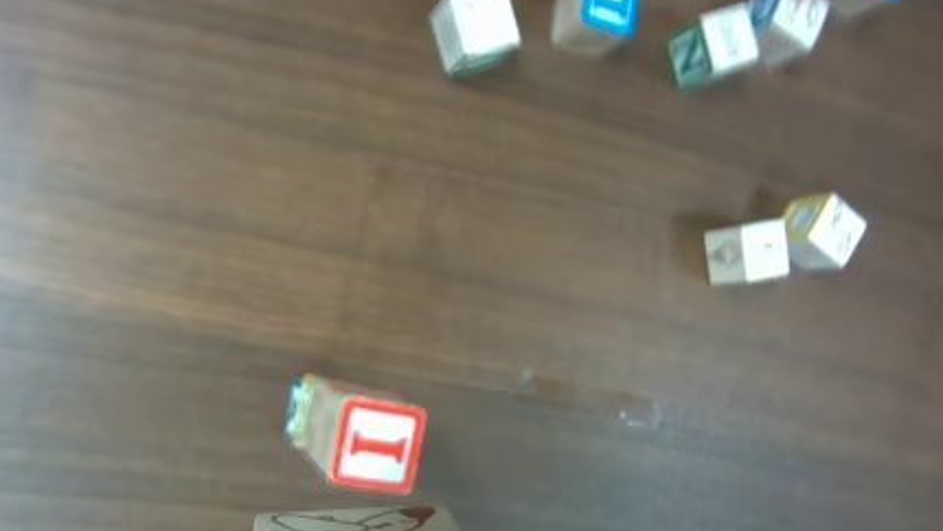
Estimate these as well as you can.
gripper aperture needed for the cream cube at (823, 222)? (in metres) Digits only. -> 0.044
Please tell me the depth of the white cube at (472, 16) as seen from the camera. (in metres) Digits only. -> 0.335
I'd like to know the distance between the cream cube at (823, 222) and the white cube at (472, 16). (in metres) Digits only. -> 0.224
